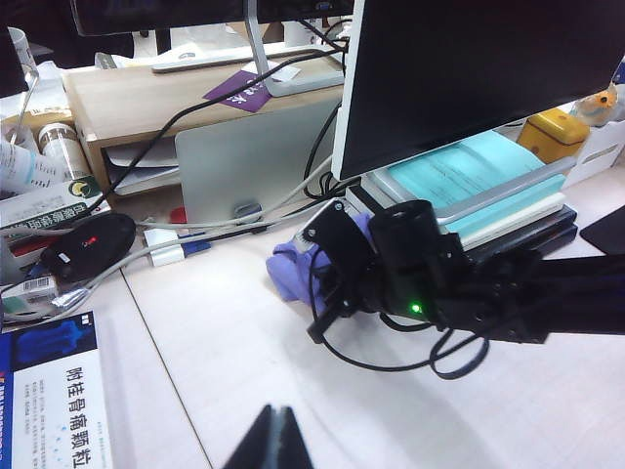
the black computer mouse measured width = 63 mm
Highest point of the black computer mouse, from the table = 49 mm
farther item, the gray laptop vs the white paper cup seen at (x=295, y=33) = the white paper cup
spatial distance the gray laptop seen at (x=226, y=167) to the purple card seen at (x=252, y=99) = 137 mm
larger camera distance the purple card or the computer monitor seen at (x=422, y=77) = the purple card
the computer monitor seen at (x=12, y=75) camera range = 620 mm
